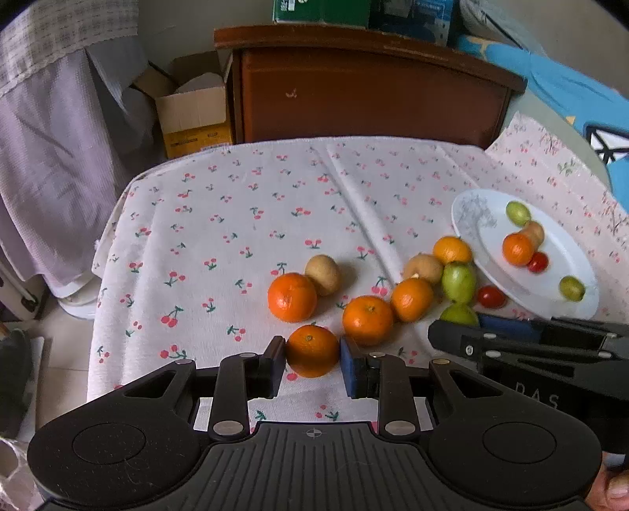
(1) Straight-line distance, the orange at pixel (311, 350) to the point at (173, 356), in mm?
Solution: 95 mm
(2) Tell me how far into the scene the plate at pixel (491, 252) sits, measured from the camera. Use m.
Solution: 0.252 m
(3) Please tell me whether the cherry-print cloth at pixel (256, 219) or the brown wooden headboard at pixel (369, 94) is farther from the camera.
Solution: the brown wooden headboard
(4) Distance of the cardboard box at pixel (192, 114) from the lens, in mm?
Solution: 423 mm
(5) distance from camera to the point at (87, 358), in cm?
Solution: 46.8 cm
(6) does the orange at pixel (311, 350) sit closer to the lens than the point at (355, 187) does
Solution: yes
